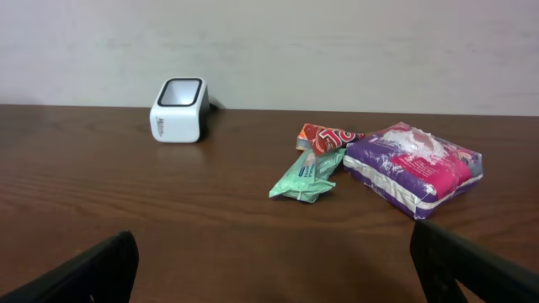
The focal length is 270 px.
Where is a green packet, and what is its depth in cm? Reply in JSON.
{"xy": [304, 183], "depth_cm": 34.0}
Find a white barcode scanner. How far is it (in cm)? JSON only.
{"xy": [180, 109], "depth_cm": 47.8}
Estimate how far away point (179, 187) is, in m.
0.39
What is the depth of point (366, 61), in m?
0.55
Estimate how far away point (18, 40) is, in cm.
60.3
